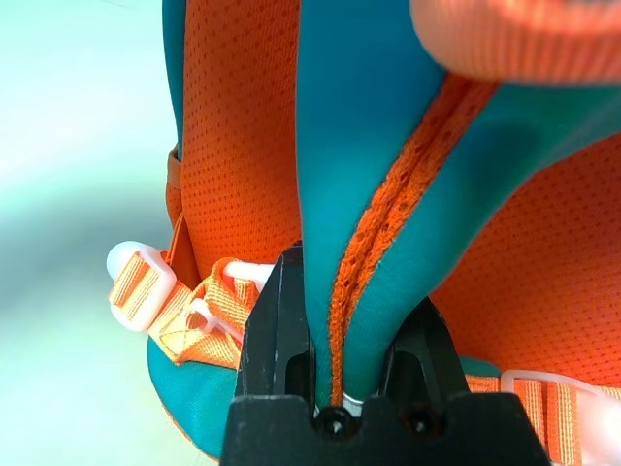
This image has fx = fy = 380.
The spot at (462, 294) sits 0.119 metres from the camera.
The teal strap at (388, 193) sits 0.062 metres from the camera.
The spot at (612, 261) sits 0.102 metres from the camera.
